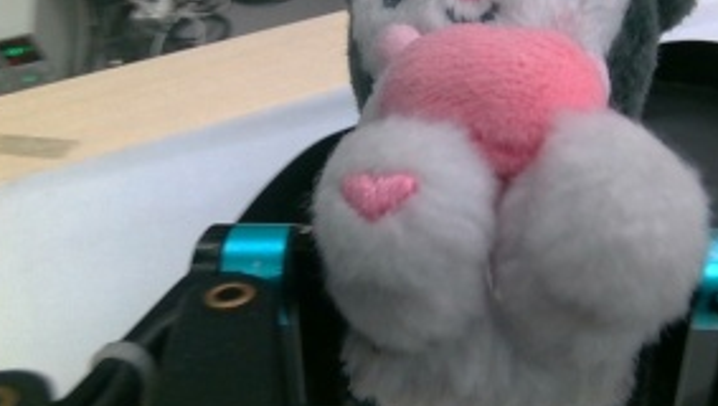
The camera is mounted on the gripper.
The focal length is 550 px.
The point at (133, 219) closer than the plush toy at (503, 150)? (Y/N)
N
At what distance from the camera does the point at (594, 128) appear?
6.3 centimetres
camera to the point at (490, 305) distance pls
6.6 centimetres
I'd like the distance from the camera to the point at (371, 272).
6.6 centimetres
What's the depth of the point at (567, 399) in this frame?
6.9 centimetres
how far apart the point at (490, 305) and the plush toy at (503, 150)
1.9 centimetres
How far does the camera sit from the point at (386, 384)?
7.5 centimetres
From the camera's point of view, is the point at (298, 260) more than 4 centimetres away? (Y/N)
Y
